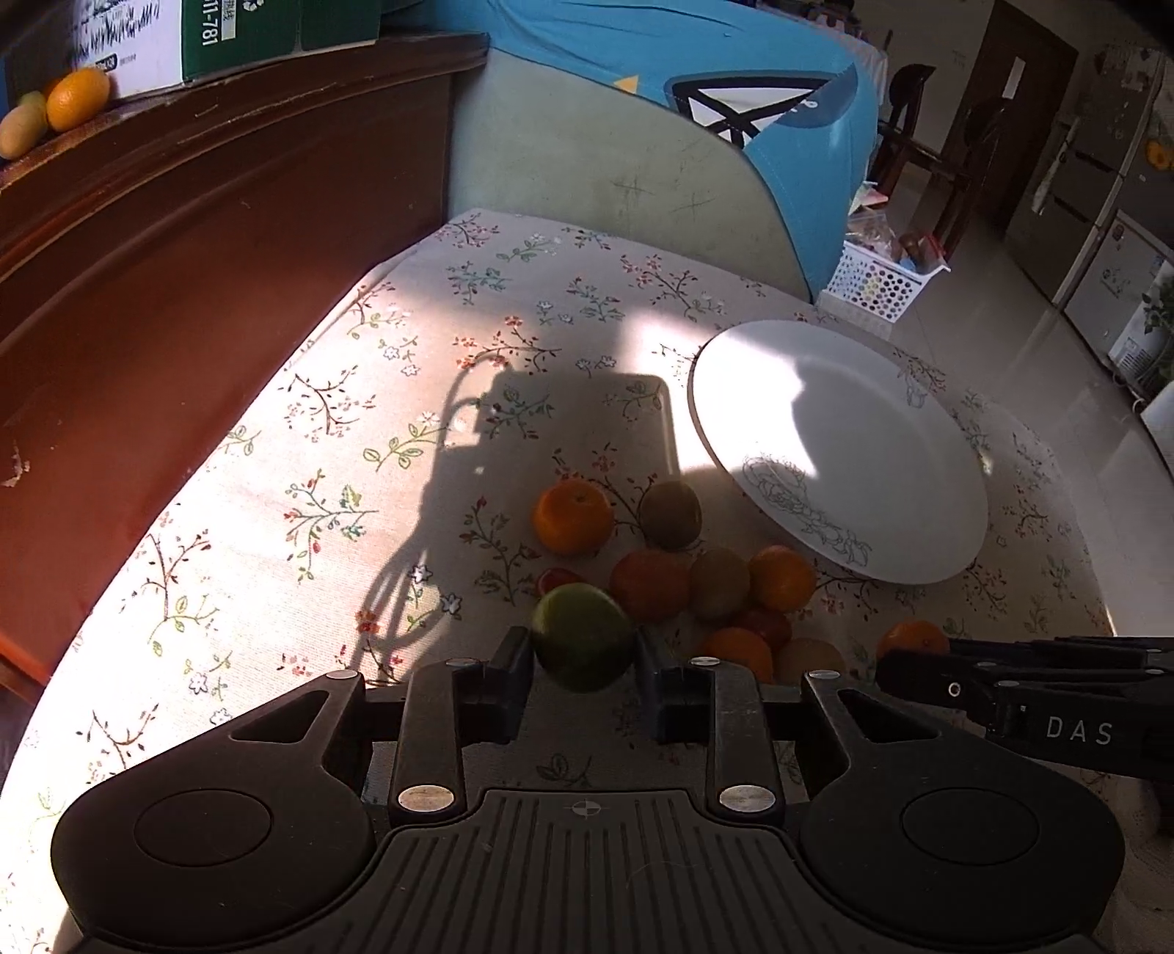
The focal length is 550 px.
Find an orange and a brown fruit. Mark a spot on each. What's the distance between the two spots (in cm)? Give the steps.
Orange: at (572, 518), depth ≈ 21.0 cm
Brown fruit: at (650, 581), depth ≈ 19.6 cm
Difference across the image ≈ 3.6 cm
Depth difference = 21.0 - 19.6 = 1.4 cm
Total distance = √(difference across the image² + depth difference²) = √(3.6² + 1.4²) = 3.9 cm
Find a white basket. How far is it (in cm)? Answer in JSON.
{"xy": [866, 279], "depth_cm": 107.2}
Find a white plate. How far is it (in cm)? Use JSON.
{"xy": [841, 448], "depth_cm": 28.5}
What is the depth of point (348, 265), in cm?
29.2
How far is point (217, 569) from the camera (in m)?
0.185
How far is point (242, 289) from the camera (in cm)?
21.1
